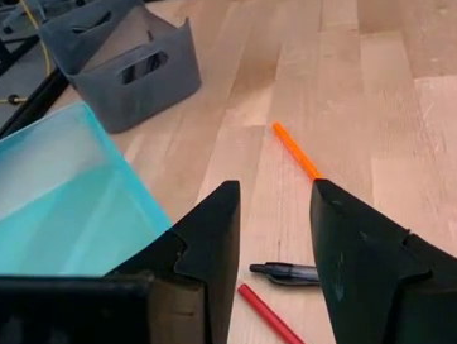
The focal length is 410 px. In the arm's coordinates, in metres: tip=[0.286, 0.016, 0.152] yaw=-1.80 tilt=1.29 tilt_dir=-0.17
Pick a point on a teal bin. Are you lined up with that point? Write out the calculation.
Teal bin: at (41, 208)
Spot straight below the gripper: below the picture
Gap right in the picture: about -0.235 m
Gap up in the picture: about 0.188 m
Picture right, in the arm's axes = (cos(yaw), sin(yaw)) = (cos(-1.80), sin(-1.80)) = (-0.227, -0.974)
Picture up, in the arm's axes = (-sin(yaw), cos(yaw)) = (0.974, -0.227)
Move = gap right * picture right + gap up * picture up = -0.235 * (-0.227, -0.974) + 0.188 * (0.974, -0.227) = (0.236, 0.186) m
Target = tip + move = (0.286, 0.016) + (0.236, 0.186) = (0.522, 0.202) m
Length of the move = sqrt(0.236^2 + 0.186^2) = 0.300 m
Lined up (within 0.02 m)? 0.300 >= 0.02, so no
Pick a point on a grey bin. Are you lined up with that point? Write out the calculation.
Grey bin: at (125, 56)
Spot straight below the gripper: below the picture
Gap right in the picture: about -0.141 m
Gap up in the picture: about 0.293 m
Picture right, in the arm's axes = (cos(yaw), sin(yaw)) = (cos(-1.80), sin(-1.80)) = (-0.227, -0.974)
Picture up, in the arm's axes = (-sin(yaw), cos(yaw)) = (0.974, -0.227)
Move = gap right * picture right + gap up * picture up = -0.141 * (-0.227, -0.974) + 0.293 * (0.974, -0.227) = (0.317, 0.071) m
Target = tip + move = (0.286, 0.016) + (0.317, 0.071) = (0.603, 0.087) m
Length of the move = sqrt(0.317^2 + 0.071^2) = 0.325 m
Lined up (within 0.02 m)? 0.325 >= 0.02, so no
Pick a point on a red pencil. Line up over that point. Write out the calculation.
Red pencil: at (263, 309)
Spot straight below the gripper: below the picture
Gap right in the picture: about -0.029 m
Gap up in the picture: about 0.062 m
Picture right, in the arm's axes = (cos(yaw), sin(yaw)) = (cos(-1.80), sin(-1.80)) = (-0.227, -0.974)
Picture up, in the arm's axes = (-sin(yaw), cos(yaw)) = (0.974, -0.227)
Move = gap right * picture right + gap up * picture up = -0.029 * (-0.227, -0.974) + 0.062 * (0.974, -0.227) = (0.067, 0.014) m
Target = tip + move = (0.286, 0.016) + (0.067, 0.014) = (0.353, 0.030) m
Length of the move = sqrt(0.067^2 + 0.014^2) = 0.068 m
Lined up already (within 0.02 m)? 0.068 >= 0.02, so no
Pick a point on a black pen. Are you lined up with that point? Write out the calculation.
Black pen: at (288, 275)
Spot straight below the gripper: below the picture
Gap right in the picture: about -0.011 m
Gap up in the picture: about 0.082 m
Picture right, in the arm's axes = (cos(yaw), sin(yaw)) = (cos(-1.80), sin(-1.80)) = (-0.227, -0.974)
Picture up, in the arm's axes = (-sin(yaw), cos(yaw)) = (0.974, -0.227)
Move = gap right * picture right + gap up * picture up = -0.011 * (-0.227, -0.974) + 0.082 * (0.974, -0.227) = (0.082, -0.008) m
Target = tip + move = (0.286, 0.016) + (0.082, -0.008) = (0.368, 0.008) m
Length of the move = sqrt(0.082^2 + (-0.008)^2) = 0.082 m
Lined up (within 0.02 m)? 0.082 >= 0.02, so no
